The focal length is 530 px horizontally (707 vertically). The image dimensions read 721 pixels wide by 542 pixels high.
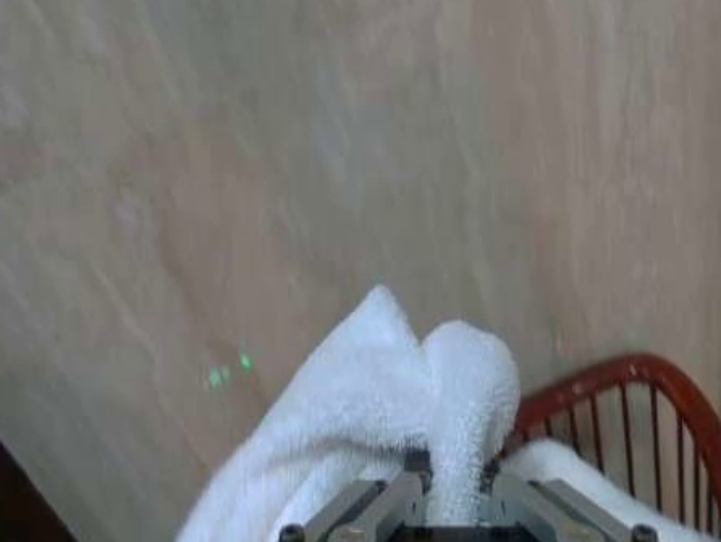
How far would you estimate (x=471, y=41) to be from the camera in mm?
310

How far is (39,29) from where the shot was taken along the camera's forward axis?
0.291m

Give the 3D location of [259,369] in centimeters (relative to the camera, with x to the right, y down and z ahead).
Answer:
(-6.9, 5.2, 37.1)

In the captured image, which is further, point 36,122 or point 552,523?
point 36,122

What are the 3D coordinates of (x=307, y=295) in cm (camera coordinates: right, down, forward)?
(-3.4, 1.2, 35.6)

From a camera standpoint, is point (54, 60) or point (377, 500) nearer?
point (377, 500)

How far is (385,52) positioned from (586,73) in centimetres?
12.9

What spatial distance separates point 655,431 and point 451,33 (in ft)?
0.896

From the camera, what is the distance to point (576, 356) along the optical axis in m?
0.390

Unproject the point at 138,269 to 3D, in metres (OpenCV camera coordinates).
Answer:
(-0.137, 0.000, 0.343)

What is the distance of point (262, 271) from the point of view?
34.9 cm

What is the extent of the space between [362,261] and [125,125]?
0.150 metres

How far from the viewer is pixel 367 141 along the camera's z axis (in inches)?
12.85

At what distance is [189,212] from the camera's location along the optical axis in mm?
333

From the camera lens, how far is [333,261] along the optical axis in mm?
351

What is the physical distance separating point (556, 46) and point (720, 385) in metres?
0.270

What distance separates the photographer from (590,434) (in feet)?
1.244

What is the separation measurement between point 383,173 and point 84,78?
169mm

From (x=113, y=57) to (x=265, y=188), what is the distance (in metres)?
0.093

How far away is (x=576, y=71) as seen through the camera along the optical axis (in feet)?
1.050
